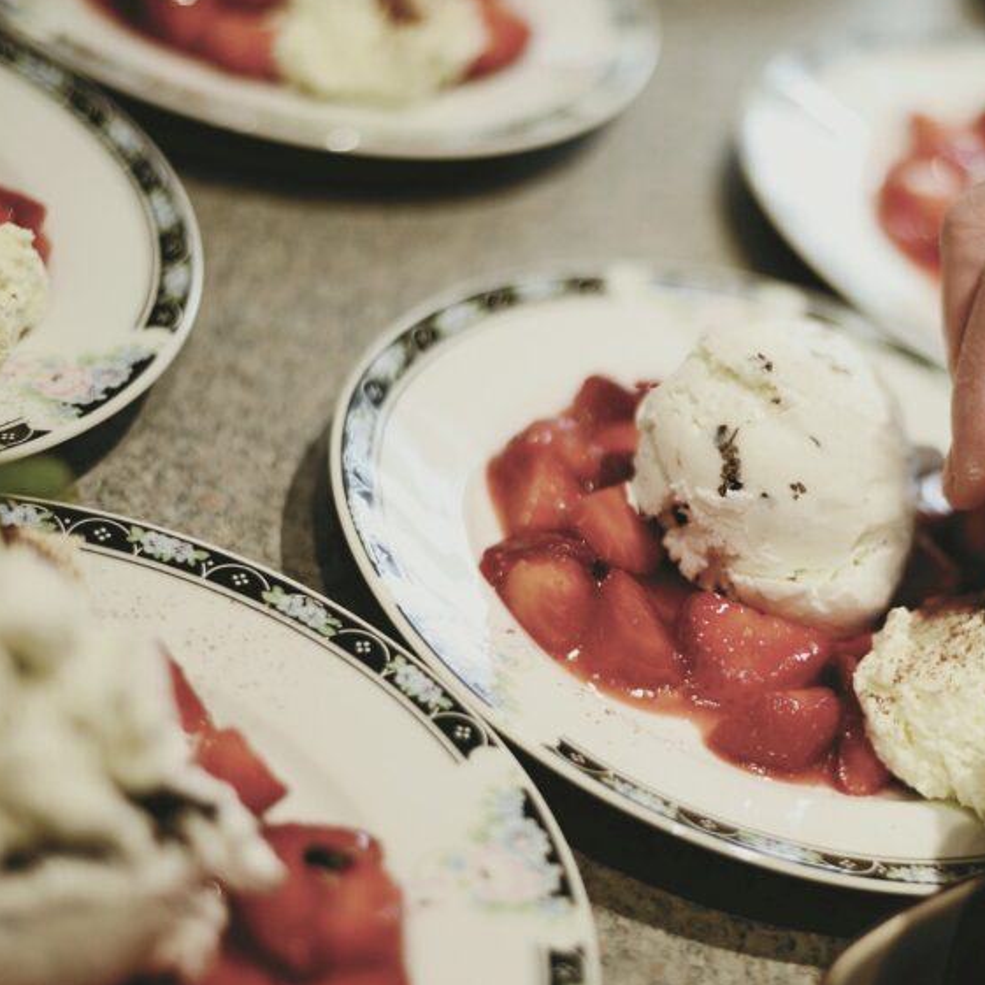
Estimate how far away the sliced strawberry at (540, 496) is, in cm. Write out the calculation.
Edges: (489, 492), (582, 492)
Real size ≈ 2.2 cm
Size in the image = 582 − 489 = 93 px
Focal length ≈ 2290 px
Depth = focal length × real size / size in the image = 2290 × 2.2 / 93 = 54.2 cm
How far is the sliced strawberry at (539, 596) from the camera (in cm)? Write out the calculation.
Edges: (561, 544), (562, 661)
Real size ≈ 2.6 cm
Size in the image = √((562 − 561)² + (661 − 544)²) = 117 px
Depth = focal length × real size / size in the image = 2290 × 2.6 / 117 = 50.9 cm
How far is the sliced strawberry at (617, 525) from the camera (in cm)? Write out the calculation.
Edges: (591, 492), (642, 575)
Real size ≈ 2.3 cm
Size in the image = √((642 − 591)² + (575 − 492)²) = 97 px
Depth = focal length × real size / size in the image = 2290 × 2.3 / 97 = 54.3 cm
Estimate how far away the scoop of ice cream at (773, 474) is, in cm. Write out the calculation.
Edges: (775, 315), (777, 616)
Real size ≈ 7.1 cm
Size in the image = √((777 − 775)² + (616 − 315)²) = 301 px
Depth = focal length × real size / size in the image = 2290 × 7.1 / 301 = 54.0 cm
